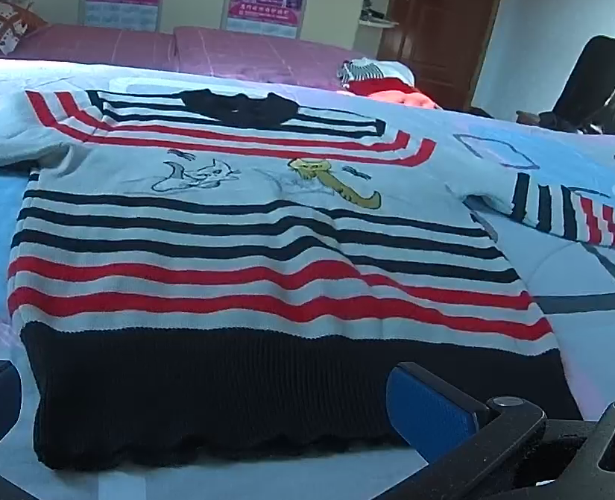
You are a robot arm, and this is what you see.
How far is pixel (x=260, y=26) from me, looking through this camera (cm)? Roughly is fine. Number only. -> 281
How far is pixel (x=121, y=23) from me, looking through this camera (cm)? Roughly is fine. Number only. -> 260
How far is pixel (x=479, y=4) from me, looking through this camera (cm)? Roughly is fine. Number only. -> 353
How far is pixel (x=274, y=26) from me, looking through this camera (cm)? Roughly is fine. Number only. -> 283
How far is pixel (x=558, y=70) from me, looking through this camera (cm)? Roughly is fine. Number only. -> 315
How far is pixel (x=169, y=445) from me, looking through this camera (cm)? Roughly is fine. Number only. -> 26
